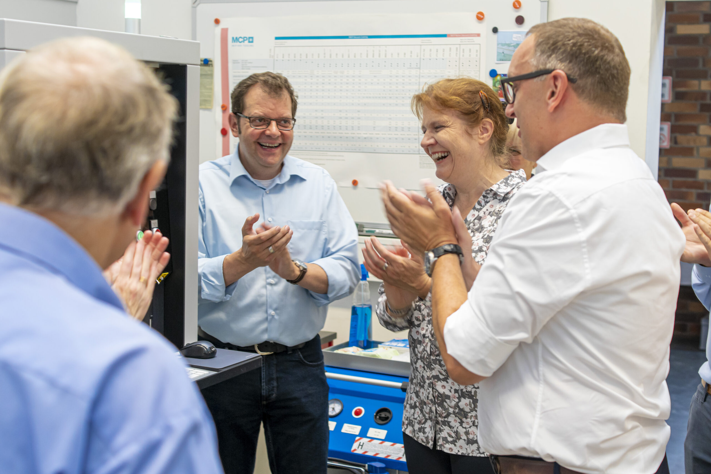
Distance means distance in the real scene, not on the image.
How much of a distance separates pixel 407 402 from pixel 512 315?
2.32 ft

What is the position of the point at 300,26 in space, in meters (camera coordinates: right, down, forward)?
(-0.28, -1.08, 3.14)

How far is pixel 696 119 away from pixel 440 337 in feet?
15.9

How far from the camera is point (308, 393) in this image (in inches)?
73.2

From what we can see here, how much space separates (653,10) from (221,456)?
2.48 meters

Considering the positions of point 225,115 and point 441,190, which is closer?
point 441,190

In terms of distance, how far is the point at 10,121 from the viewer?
0.52 meters

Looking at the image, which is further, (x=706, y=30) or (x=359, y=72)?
(x=706, y=30)

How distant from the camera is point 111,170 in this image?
54 centimetres

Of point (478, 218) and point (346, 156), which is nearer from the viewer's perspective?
point (478, 218)

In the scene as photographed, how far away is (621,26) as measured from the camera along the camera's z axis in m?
2.66

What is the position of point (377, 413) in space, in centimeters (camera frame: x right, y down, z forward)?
(8, 67, 233)

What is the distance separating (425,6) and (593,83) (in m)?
2.05

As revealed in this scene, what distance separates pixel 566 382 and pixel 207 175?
4.43 feet

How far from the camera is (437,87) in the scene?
167cm

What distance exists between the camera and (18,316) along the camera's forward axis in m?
0.50

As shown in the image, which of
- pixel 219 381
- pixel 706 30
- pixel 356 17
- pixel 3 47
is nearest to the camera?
pixel 3 47

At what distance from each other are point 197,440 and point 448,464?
3.65 ft

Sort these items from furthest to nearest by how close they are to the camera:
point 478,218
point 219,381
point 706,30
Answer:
1. point 706,30
2. point 478,218
3. point 219,381

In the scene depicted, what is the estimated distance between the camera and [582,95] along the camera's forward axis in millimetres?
1078

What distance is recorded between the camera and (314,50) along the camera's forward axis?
3137mm

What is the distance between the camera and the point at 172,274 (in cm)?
139

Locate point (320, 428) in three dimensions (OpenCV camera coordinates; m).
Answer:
(-0.11, 0.59, 1.89)
